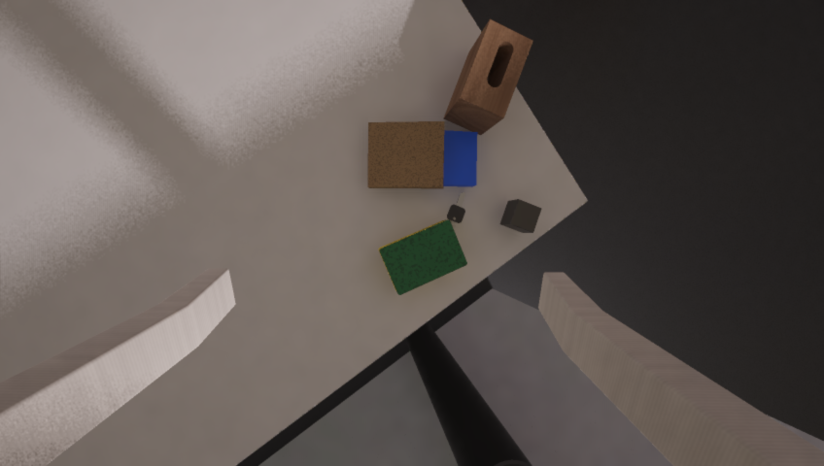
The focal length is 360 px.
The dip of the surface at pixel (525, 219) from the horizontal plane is 0 degrees.
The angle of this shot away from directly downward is 9 degrees.
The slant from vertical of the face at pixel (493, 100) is 90 degrees.
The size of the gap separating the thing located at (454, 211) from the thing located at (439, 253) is 0.5 cm.
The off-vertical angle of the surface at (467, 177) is 90 degrees.
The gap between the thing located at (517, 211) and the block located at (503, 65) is 9.0 cm.
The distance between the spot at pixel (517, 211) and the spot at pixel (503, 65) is 16.5 cm.
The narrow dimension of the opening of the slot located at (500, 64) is 1.6 cm.
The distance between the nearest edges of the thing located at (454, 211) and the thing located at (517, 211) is 4.9 cm.
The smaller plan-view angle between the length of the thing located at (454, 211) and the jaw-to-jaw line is 70 degrees.
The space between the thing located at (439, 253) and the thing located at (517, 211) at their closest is 6.5 cm.
